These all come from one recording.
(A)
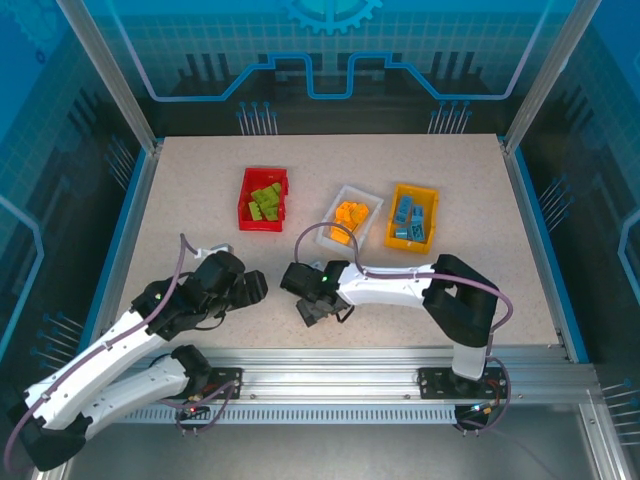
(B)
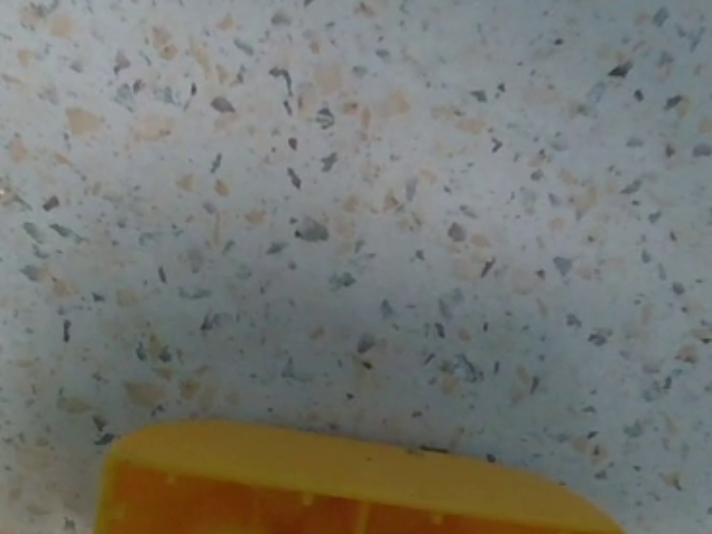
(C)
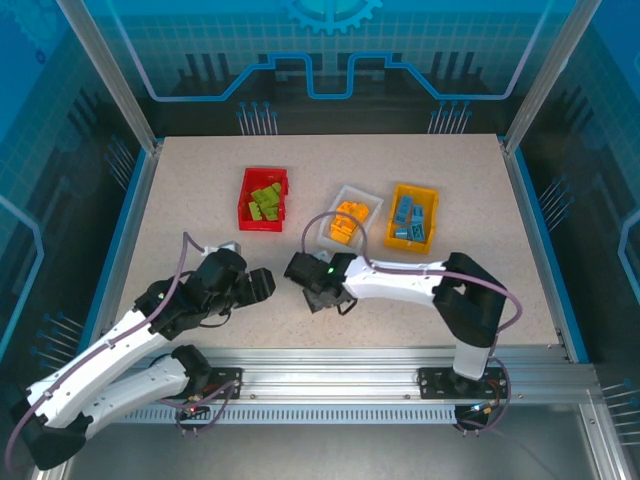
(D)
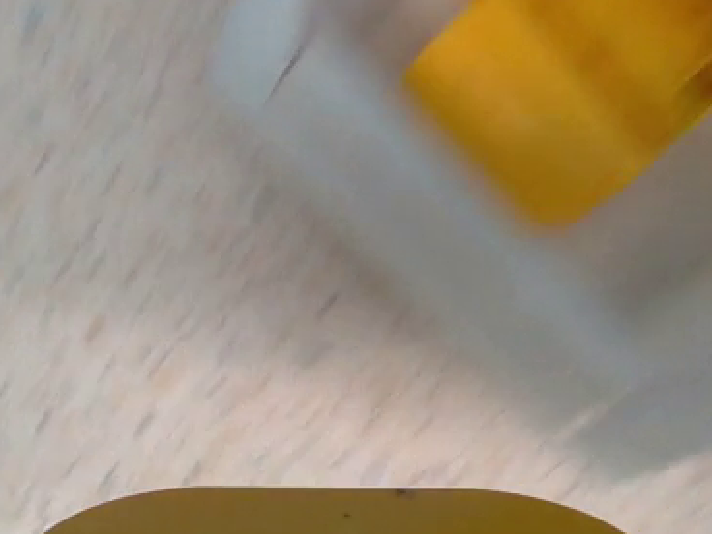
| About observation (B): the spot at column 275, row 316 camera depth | 10.7 centimetres. |
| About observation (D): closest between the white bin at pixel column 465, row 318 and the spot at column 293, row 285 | The white bin at pixel column 465, row 318. |
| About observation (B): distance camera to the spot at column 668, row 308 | 11.4 centimetres. |
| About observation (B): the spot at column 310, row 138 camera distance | 10.5 centimetres. |
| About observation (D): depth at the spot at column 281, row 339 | 18.4 centimetres. |
